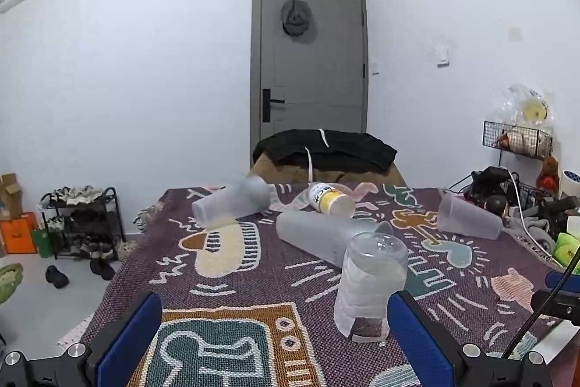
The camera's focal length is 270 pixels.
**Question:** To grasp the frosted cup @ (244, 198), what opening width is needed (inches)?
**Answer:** 2.7

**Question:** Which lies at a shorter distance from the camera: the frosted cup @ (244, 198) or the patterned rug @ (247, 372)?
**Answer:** patterned rug

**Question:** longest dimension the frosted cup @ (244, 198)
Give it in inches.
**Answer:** 6.4

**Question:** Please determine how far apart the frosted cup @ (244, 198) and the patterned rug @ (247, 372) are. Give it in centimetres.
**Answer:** 37.9

